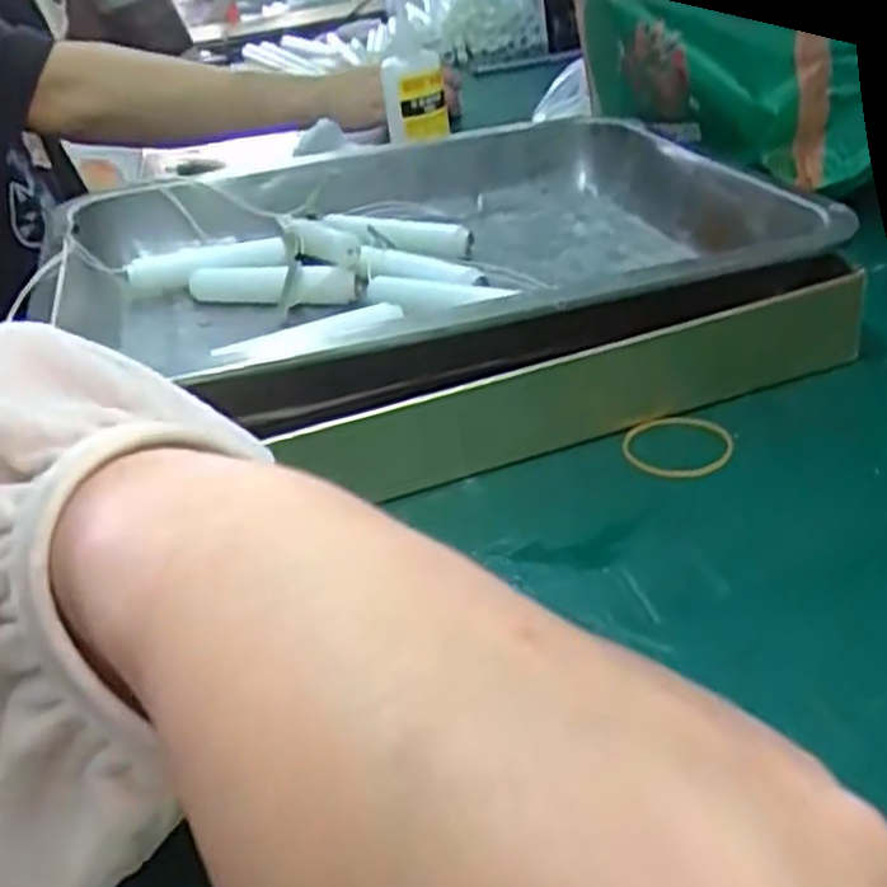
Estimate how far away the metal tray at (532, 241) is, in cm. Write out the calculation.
Edges: (60, 327), (828, 200)
Actual size ≈ 41.6 cm
Size in the image = √((828 - 60)² + (327 - 200)²) = 778 px
Focal length ≈ 900 px
Distance from the camera = focal length · actual size / size in the image = 900 · 41.6 / 778 = 48.1 cm
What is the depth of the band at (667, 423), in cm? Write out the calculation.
Edges: (621, 448), (734, 448)
Actual size ≈ 4.6 cm
Size in the image = 734 - 621 = 113 px
Distance from the camera = focal length · actual size / size in the image = 900 · 4.6 / 113 = 36.6 cm
